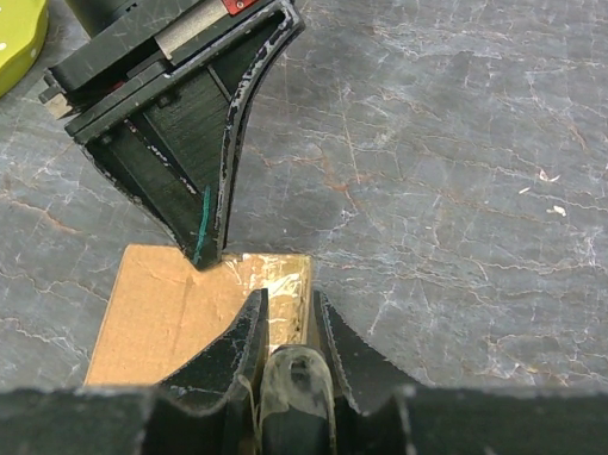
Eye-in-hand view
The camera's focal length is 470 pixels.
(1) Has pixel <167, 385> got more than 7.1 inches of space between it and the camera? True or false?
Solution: false
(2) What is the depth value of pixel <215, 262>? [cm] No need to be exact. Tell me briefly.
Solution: Pixel <215, 262> has a depth from the camera of 22 centimetres.
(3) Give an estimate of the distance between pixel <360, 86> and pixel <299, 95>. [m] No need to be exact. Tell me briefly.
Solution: Measured in 3D, the distance from pixel <360, 86> to pixel <299, 95> is 0.04 metres.
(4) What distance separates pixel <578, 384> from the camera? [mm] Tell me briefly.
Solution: The range from the camera to pixel <578, 384> is 237 millimetres.
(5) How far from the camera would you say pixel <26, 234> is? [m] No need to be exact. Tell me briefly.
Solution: Relative to the camera, pixel <26, 234> sits at a depth of 0.30 metres.
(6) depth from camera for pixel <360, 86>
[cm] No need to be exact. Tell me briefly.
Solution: From the lens, pixel <360, 86> is about 34 centimetres away.
